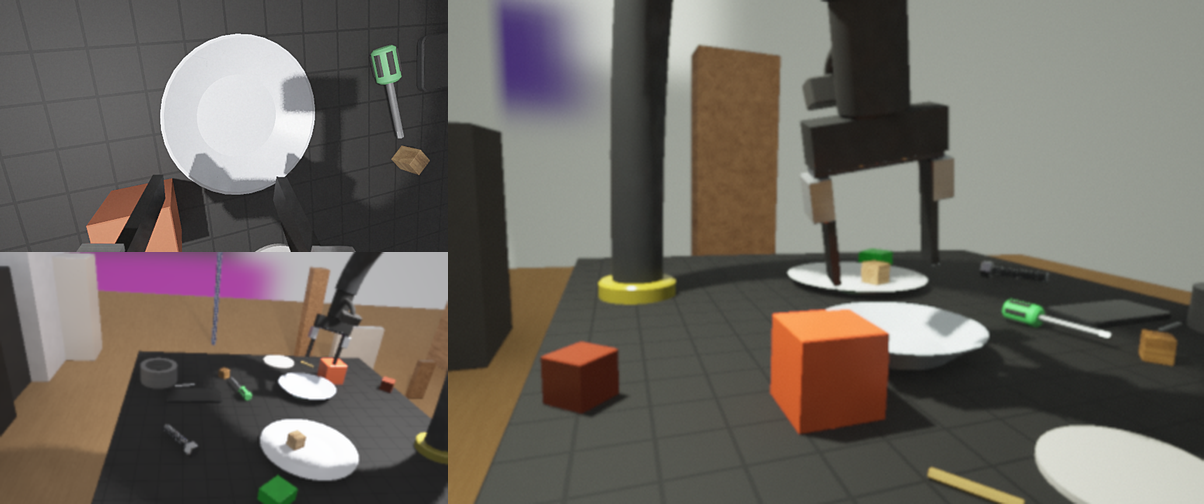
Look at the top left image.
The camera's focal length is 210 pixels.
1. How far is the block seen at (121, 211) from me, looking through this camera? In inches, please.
The block seen at (121, 211) sits about 6.5in away.
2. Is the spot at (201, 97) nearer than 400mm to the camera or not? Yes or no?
Yes.
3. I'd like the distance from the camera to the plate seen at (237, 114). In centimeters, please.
22.2cm, roughly.
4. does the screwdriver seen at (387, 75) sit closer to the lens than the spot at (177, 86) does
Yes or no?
No.
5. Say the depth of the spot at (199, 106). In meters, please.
Somewhere near 0.212m.
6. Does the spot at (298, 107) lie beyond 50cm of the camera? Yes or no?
No.
